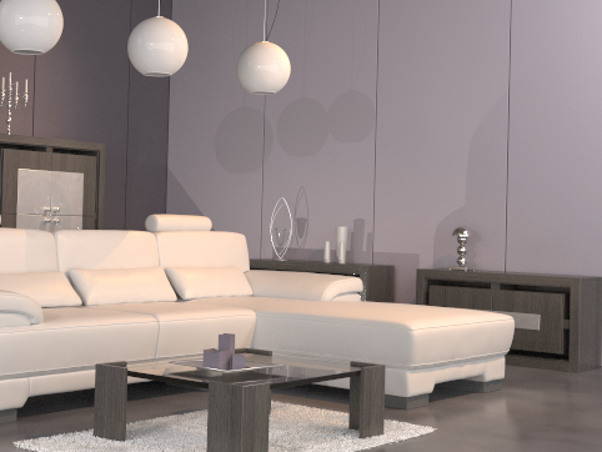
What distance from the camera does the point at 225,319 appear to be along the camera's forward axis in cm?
535

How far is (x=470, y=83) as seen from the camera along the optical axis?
299 inches

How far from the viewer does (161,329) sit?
498 centimetres

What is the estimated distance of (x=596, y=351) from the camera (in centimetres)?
695

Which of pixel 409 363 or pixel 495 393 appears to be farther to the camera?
pixel 495 393

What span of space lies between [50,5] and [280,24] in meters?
3.91

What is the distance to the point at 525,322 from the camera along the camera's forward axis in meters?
6.90

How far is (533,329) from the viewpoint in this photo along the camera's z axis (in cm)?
687

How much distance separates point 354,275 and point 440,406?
2772mm

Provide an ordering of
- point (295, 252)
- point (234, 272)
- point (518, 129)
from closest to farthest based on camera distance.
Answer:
point (234, 272)
point (518, 129)
point (295, 252)

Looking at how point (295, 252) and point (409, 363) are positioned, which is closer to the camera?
point (409, 363)

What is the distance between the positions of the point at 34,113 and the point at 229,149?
64.0 inches

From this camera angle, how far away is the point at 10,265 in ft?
16.7

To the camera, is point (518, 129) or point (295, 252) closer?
point (518, 129)

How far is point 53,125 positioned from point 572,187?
3.69 meters

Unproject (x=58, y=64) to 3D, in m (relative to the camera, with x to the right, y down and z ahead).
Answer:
(-1.82, -1.21, 8.13)

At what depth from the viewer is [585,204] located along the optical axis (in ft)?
23.4

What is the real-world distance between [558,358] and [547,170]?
1225mm

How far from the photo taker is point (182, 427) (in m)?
4.33

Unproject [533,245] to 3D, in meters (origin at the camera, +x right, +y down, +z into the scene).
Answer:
(1.48, 0.12, 7.33)

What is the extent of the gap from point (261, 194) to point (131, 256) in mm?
2919

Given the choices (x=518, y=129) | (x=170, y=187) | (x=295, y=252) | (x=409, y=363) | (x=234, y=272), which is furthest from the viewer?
(x=170, y=187)

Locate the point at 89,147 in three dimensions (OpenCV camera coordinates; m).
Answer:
(-1.53, -0.56, 7.88)
